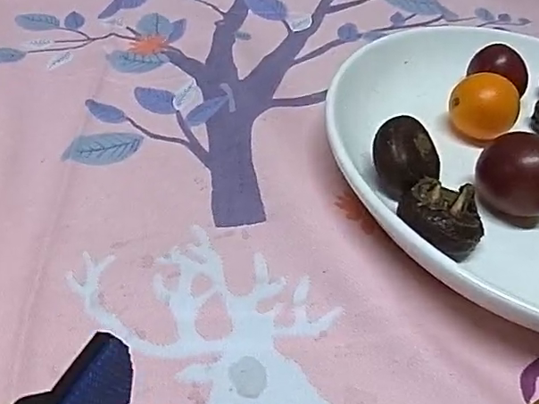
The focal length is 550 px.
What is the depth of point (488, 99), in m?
0.287
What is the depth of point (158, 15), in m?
0.381
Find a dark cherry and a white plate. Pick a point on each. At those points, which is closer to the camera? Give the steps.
Dark cherry: pixel (519, 177), depth ≈ 24.1 cm
White plate: pixel (410, 73), depth ≈ 33.3 cm
Compare the depths: 24.1 < 33.3
Closer: dark cherry
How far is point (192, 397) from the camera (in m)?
0.176
